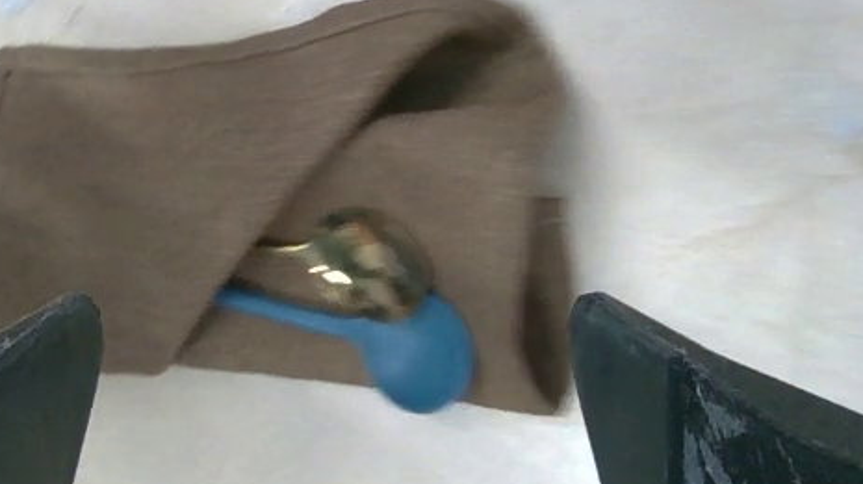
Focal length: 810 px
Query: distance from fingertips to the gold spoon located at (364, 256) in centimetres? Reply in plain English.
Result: Something like 10.9 cm.
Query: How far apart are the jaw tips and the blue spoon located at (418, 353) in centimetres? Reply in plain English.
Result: It measures 11.8 cm.
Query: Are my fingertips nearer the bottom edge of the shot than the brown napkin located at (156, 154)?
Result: Yes.
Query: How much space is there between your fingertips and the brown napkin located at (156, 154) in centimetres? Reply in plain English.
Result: Estimated at 15.3 cm.
